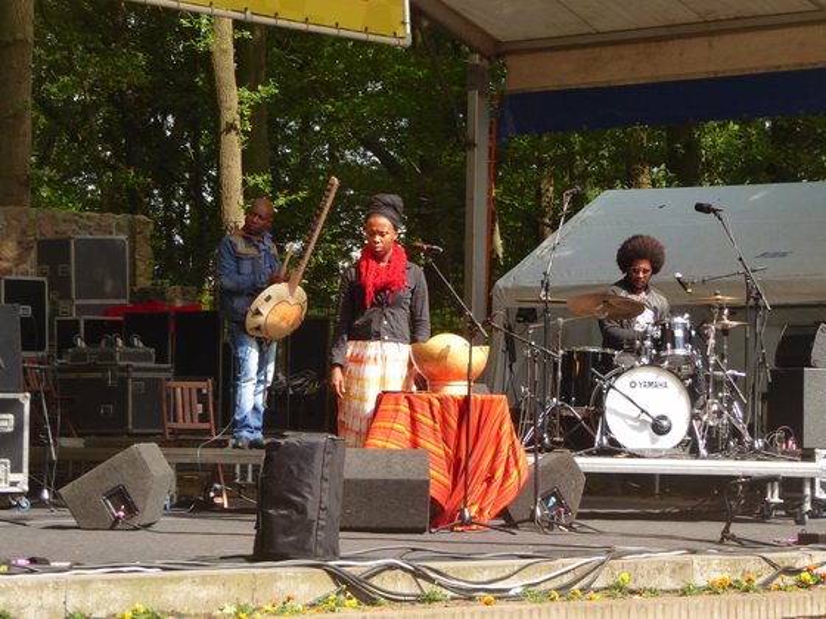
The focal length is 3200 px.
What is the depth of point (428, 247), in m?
17.225
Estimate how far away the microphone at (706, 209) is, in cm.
2000.0
